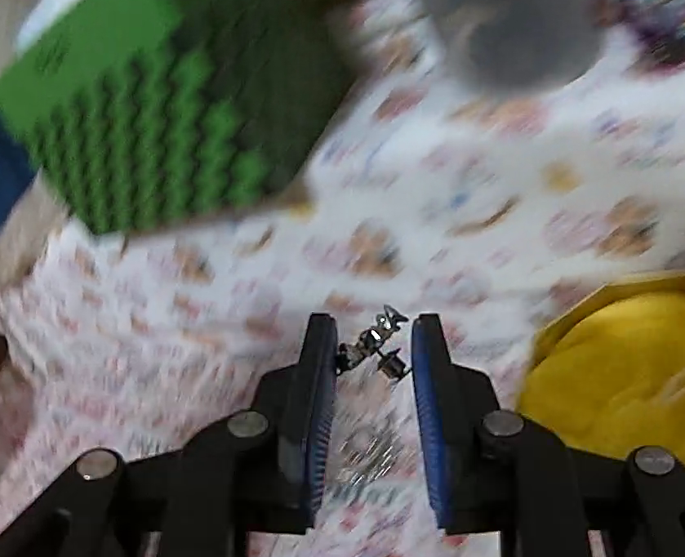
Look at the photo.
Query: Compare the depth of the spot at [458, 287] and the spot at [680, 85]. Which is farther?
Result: spot at [458, 287]
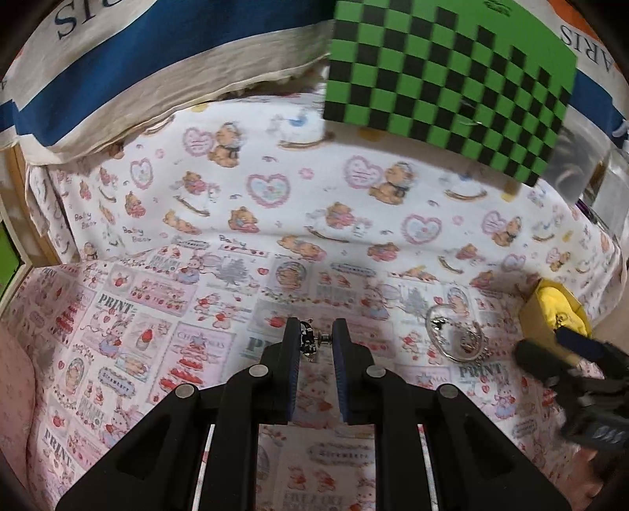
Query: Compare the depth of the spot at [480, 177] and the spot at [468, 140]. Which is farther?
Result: spot at [480, 177]
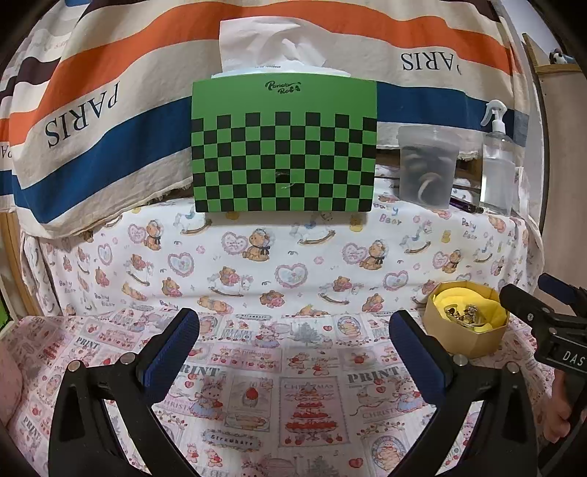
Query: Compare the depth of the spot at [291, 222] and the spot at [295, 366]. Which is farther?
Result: spot at [291, 222]
